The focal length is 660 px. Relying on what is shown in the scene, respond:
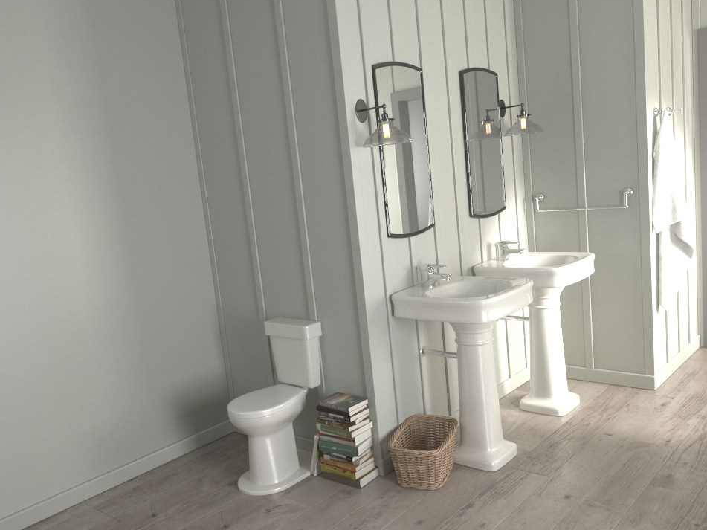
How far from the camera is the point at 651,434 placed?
3552 mm

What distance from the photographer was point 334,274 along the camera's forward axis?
3.30 m

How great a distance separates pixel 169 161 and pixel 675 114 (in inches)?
125

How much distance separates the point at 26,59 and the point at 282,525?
249 cm

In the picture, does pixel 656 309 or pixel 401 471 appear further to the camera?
pixel 656 309

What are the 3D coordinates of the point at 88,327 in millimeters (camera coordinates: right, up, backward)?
(-1376, -324, -3321)

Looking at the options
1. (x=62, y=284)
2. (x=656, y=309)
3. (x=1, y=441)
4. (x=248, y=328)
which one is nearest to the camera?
(x=1, y=441)

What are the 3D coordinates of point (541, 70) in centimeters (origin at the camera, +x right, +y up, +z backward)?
(118, 122, -427)

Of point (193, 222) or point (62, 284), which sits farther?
point (193, 222)

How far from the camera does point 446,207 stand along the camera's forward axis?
12.3ft

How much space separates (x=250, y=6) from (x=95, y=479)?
2584 millimetres

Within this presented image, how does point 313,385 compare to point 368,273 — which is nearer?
point 368,273

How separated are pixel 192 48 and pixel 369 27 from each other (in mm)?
1113

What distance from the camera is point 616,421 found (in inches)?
148

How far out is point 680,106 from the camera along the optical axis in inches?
176

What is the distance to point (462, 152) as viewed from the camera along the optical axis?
12.7ft

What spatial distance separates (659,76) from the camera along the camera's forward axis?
13.5ft

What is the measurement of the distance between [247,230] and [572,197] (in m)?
2.09

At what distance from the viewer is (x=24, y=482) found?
10.1 ft

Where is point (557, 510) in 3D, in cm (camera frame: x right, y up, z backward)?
(88, -106, -288)

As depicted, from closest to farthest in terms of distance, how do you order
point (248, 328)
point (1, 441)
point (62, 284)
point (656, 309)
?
point (1, 441) → point (62, 284) → point (248, 328) → point (656, 309)

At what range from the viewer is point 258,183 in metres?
3.54

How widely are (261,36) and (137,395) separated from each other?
2.03 metres
